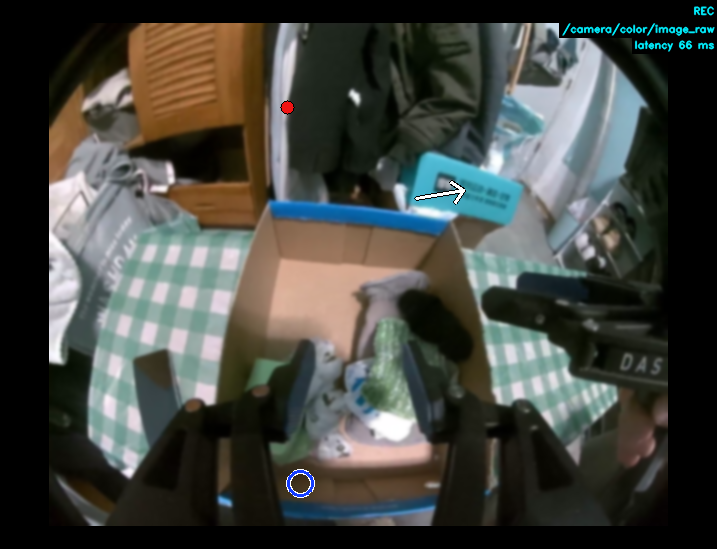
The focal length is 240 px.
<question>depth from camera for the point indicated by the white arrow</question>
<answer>20.2 inches.</answer>
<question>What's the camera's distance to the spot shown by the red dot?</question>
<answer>16.6 inches.</answer>
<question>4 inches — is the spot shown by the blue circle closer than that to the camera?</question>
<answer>No.</answer>
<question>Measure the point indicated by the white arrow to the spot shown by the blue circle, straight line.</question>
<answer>25.2 inches.</answer>
